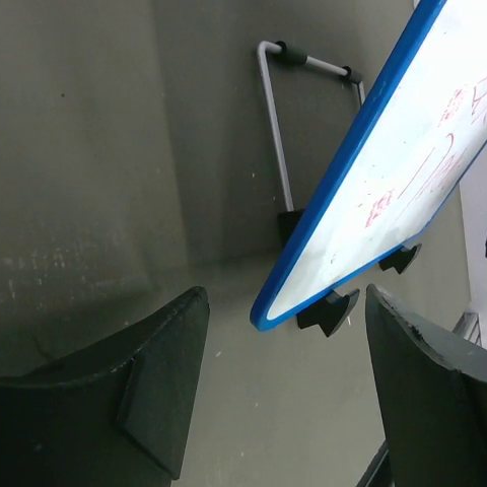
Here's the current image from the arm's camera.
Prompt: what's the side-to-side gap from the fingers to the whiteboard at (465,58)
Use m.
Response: Right 0.071 m

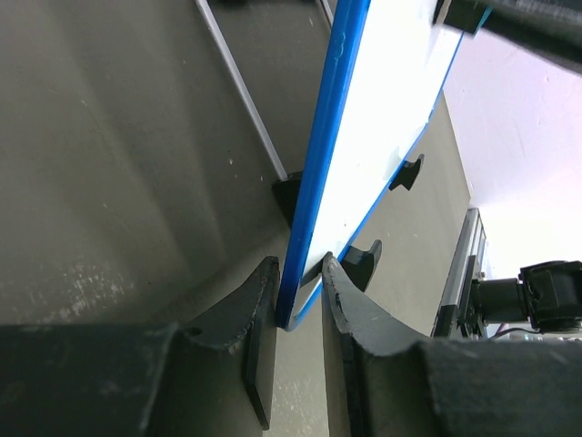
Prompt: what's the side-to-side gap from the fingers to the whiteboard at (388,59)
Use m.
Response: Right 0.029 m

